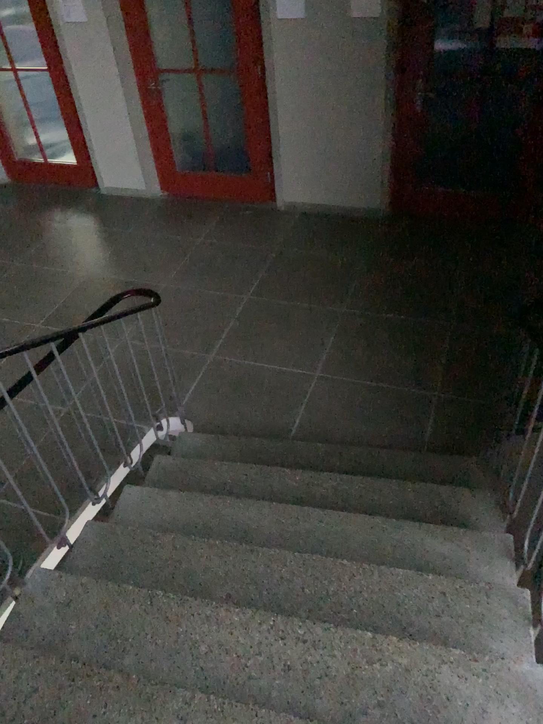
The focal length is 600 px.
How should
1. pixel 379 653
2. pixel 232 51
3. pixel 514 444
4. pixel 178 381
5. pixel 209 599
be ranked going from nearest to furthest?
pixel 379 653 → pixel 209 599 → pixel 514 444 → pixel 178 381 → pixel 232 51

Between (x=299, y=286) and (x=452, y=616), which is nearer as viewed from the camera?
(x=452, y=616)

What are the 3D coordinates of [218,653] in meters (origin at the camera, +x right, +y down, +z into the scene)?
(-0.15, 0.87, 1.76)

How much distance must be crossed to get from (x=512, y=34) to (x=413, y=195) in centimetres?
132

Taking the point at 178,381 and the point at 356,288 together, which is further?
the point at 356,288

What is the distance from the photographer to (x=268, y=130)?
195 inches

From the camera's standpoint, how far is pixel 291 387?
3.69 meters

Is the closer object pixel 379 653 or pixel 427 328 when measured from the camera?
pixel 379 653

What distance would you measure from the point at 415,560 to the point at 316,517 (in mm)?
457

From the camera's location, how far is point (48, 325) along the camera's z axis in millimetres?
4219

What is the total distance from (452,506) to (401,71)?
3.20 metres

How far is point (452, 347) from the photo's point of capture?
3.83 metres

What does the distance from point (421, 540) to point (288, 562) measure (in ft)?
1.80

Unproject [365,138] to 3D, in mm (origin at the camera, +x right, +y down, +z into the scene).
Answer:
(740, -1687, 4711)

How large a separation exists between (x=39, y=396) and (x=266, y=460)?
1.15 meters

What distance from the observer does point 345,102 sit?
4.57 metres

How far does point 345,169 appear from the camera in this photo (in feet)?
16.1

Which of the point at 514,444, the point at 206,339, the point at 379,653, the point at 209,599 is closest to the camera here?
the point at 379,653

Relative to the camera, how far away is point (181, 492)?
273 centimetres

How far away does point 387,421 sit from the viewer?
11.1 feet

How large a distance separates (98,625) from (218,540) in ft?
1.86

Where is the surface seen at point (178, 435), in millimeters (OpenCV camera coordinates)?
(-514, 454, 3363)

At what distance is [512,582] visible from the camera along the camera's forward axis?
211 centimetres
